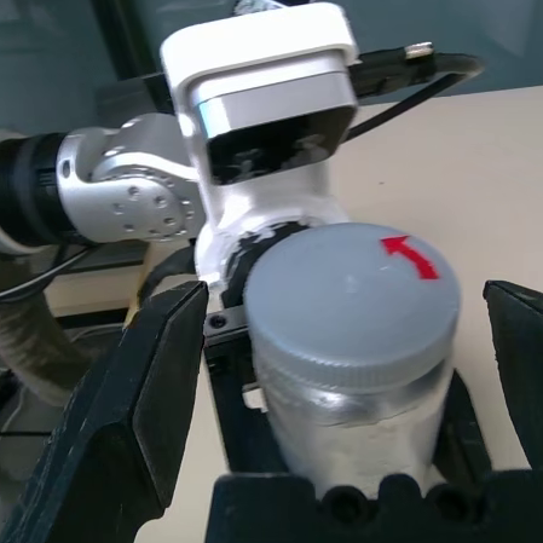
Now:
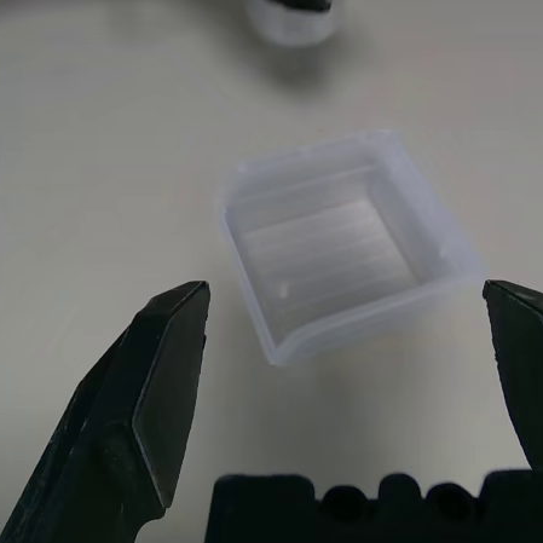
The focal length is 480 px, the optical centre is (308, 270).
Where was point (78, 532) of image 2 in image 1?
on the gripper
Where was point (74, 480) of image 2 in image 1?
on the gripper
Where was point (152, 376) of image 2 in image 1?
on the gripper
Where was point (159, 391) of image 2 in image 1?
on the gripper
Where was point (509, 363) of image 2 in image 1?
on the gripper
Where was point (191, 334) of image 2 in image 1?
on the gripper
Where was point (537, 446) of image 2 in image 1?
on the gripper
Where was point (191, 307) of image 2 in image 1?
on the gripper
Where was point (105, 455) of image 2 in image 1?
on the gripper
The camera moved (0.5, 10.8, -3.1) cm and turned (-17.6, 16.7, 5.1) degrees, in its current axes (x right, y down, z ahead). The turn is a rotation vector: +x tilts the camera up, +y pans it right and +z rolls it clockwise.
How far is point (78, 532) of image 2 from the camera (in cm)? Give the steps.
Match in image 1: it moves with the camera, so can't triangulate
Depth: about 6.5 cm
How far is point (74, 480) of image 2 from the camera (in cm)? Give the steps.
Match in image 1: it moves with the camera, so can't triangulate
Depth: about 6.5 cm
